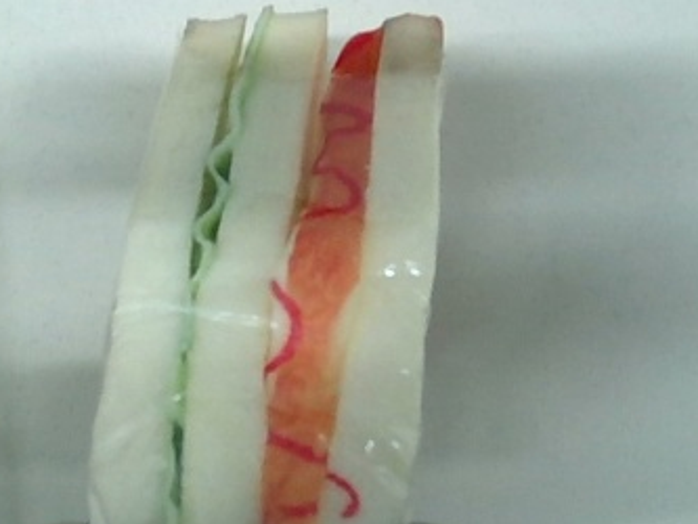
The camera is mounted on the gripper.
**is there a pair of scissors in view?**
no, there aren't any scissors

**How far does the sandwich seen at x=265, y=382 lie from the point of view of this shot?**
The sandwich seen at x=265, y=382 sits about 11.4 cm away.

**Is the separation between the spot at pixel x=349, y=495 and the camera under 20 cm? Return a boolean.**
true

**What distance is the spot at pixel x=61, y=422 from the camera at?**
Roughly 22.8 cm from the viewpoint.

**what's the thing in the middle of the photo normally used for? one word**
eating

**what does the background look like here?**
a plain, pale grey-white surface

